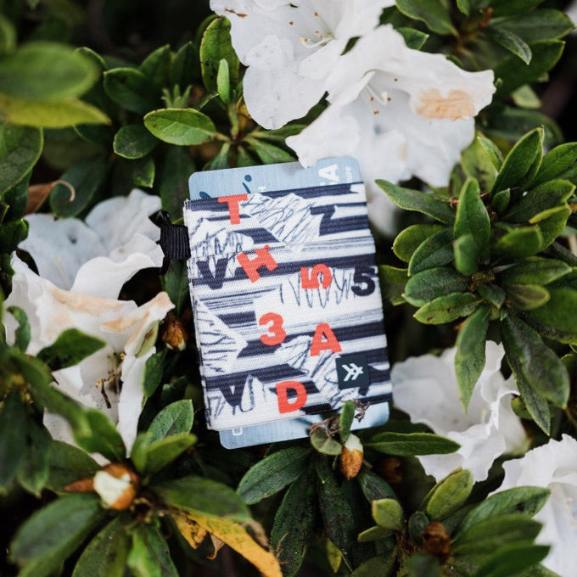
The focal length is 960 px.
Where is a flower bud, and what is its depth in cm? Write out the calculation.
Location: (116, 485)
Edge pixels: (107, 465), (126, 508)
Size in the image = √((126 − 107)² + (508 − 465)²) = 47 px
Real size ≈ 1.3 cm
Depth = focal length × real size / size in the image = 960 × 1.3 / 47 = 26.6 cm
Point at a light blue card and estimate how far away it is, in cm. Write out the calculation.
Location: (273, 178)
Edge pixels: (188, 187), (358, 170)
Size in the image = √((358 − 188)² + (187 − 170)²) = 171 px
Real size ≈ 5.6 cm
Depth = focal length × real size / size in the image = 960 × 5.6 / 171 = 31.4 cm
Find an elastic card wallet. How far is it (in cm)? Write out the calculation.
Location: (286, 299)
Edge pixels: (276, 165), (296, 437)
Size in the image = √((296 − 276)² + (437 − 165)²) = 273 px
Real size ≈ 8.8 cm
Depth = focal length × real size / size in the image = 960 × 8.8 / 273 = 30.9 cm
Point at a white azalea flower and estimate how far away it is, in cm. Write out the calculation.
Location: (395, 114)
Edge pixels: (297, 154), (492, 75)
Size in the image = √((492 − 297)² + (154 − 75)²) = 210 px
Real size ≈ 6.9 cm
Depth = focal length × real size / size in the image = 960 × 6.9 / 210 = 31.5 cm
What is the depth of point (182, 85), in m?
0.337
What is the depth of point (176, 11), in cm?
41.9
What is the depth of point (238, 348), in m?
0.303
